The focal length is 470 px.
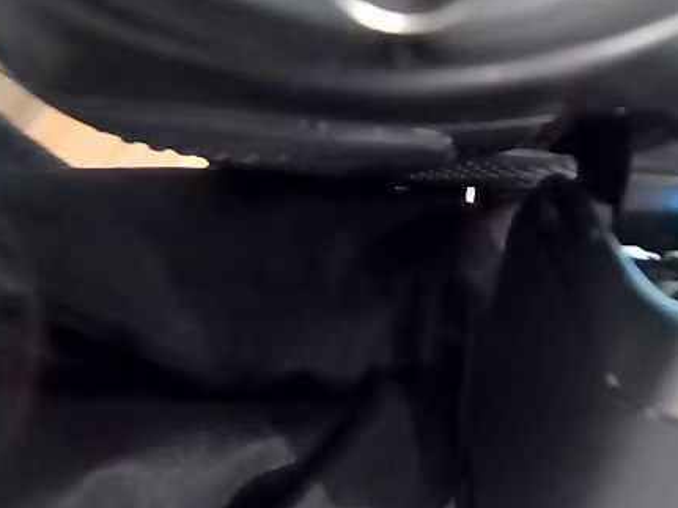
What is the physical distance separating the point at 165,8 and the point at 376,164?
0.032 metres

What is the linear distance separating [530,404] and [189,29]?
5.9 cm

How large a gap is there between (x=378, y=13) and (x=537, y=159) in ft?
0.115

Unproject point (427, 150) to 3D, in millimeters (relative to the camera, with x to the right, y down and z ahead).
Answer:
(12, -14, 64)

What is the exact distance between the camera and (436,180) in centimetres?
8.6

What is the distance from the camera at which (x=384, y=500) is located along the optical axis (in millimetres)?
84

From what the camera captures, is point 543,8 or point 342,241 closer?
point 543,8

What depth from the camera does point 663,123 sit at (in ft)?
0.163

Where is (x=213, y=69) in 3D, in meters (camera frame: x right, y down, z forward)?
(-0.014, -0.020, 0.056)

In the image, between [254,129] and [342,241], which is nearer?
[254,129]

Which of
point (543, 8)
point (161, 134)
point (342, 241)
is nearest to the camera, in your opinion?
point (543, 8)

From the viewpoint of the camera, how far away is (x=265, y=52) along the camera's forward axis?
0.053 m

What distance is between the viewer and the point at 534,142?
0.061 meters

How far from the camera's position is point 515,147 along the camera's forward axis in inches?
2.47

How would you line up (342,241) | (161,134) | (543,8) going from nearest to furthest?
(543,8) → (161,134) → (342,241)

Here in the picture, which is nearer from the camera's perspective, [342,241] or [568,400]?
[568,400]

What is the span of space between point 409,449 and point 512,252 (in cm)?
4.3

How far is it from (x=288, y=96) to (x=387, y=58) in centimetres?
1.3

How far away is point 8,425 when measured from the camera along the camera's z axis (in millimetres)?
76

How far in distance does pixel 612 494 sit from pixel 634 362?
17 millimetres

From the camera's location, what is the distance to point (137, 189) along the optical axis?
3.53 inches

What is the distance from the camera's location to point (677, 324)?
0.127 ft

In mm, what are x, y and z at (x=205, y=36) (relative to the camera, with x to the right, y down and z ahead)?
(-14, -23, 52)
